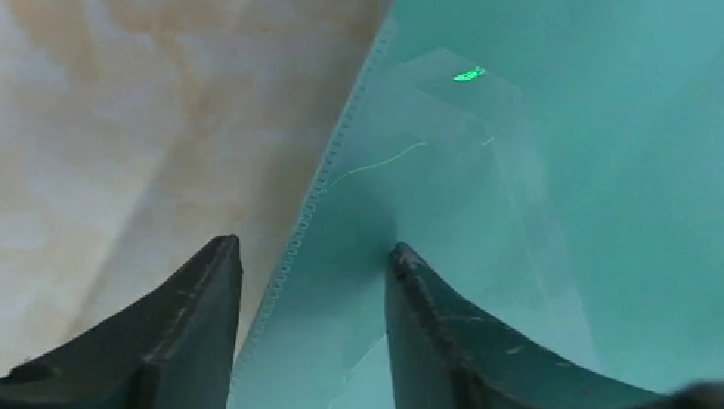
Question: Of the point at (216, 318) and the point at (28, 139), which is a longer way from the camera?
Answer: point at (28, 139)

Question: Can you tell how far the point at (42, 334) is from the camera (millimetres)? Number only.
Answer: 179

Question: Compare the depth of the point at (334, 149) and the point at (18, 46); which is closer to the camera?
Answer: point at (18, 46)

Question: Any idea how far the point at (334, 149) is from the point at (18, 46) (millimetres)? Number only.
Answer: 81

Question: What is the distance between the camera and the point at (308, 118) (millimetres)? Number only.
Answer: 170

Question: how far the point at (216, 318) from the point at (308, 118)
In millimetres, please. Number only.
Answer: 73

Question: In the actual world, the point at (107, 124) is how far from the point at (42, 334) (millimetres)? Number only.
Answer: 69

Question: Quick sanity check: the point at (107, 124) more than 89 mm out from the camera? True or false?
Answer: True.

